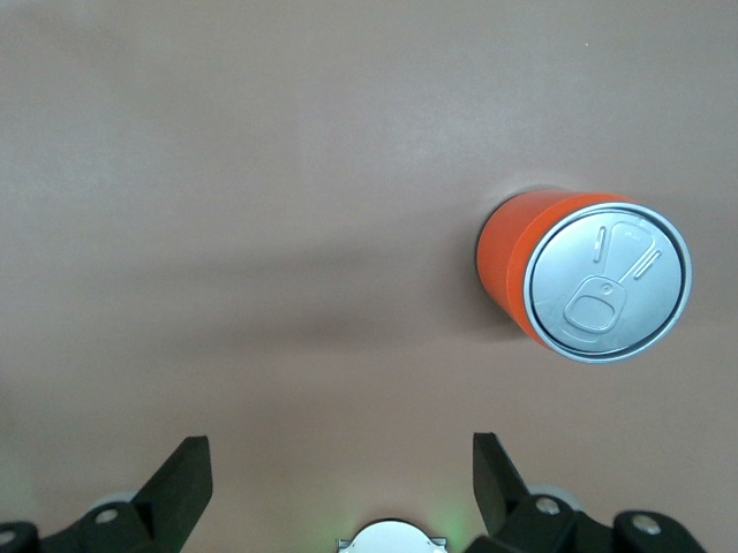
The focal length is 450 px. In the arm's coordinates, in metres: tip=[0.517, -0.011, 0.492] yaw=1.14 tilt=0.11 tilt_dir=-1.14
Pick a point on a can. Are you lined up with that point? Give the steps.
Can: pixel (588, 270)
Going straight down, the gripper lands at: (384, 252)
Offset right in the image ≈ 0.210 m
Offset up in the image ≈ 0.010 m (measured parallel to the ground, though from here the point appears below the landing spot)
Image right, in the arm's axes = (cos(yaw), sin(yaw)) = (cos(1.14), sin(1.14)) = (0.418, 0.909)
Image up, in the arm's axes = (-sin(yaw), cos(yaw)) = (-0.909, 0.418)
Move = offset right × image right + offset up × image up = 0.210 × (0.418, 0.909) + 0.010 × (-0.909, 0.418) = (0.079, 0.195) m
Goal = tip + move = (0.517, -0.011) + (0.079, 0.195) = (0.596, 0.184) m
Distance to move = √(0.079² + 0.195²) = 0.210 m
Lined up (within 0.02 m)? 0.210 ≥ 0.02, so no
